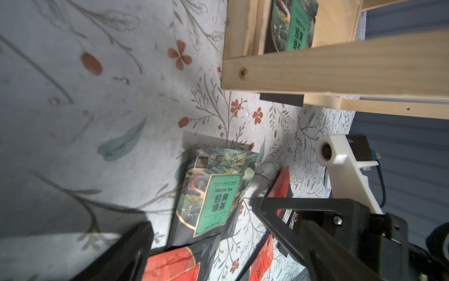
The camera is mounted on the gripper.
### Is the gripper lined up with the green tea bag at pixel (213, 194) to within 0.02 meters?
yep

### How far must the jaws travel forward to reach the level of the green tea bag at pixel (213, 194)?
2.9 centimeters or so.

